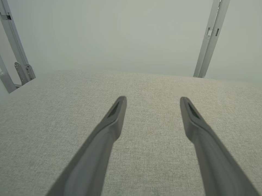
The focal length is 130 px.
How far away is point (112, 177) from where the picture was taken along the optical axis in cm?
18.0

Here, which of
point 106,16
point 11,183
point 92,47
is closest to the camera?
point 11,183

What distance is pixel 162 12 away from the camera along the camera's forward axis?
0.581m

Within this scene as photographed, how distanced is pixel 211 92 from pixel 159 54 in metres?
0.419

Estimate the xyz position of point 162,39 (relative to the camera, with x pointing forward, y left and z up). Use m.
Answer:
(0.646, -0.160, 0.295)

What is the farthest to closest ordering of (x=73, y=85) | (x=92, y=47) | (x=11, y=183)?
(x=92, y=47) > (x=73, y=85) > (x=11, y=183)

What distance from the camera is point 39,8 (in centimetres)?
65.1

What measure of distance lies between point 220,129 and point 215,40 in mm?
580

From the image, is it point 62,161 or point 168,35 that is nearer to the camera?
point 62,161

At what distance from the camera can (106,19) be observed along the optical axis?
0.637 metres

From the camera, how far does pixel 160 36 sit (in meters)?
0.640

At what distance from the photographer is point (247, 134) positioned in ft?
0.718

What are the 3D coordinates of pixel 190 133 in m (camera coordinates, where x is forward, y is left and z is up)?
(0.079, -0.037, -0.022)

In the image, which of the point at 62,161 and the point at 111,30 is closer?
the point at 62,161

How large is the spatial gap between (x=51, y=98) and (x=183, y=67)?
0.638 m

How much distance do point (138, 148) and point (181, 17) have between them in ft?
2.055

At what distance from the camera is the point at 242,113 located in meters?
0.264

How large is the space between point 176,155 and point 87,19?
0.708 metres

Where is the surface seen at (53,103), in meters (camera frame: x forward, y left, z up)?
(0.307, 0.166, -0.012)

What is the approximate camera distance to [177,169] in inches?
7.17

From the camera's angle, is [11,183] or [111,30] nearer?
[11,183]

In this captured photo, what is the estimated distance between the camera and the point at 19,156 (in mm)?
208

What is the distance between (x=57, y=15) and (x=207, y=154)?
832mm
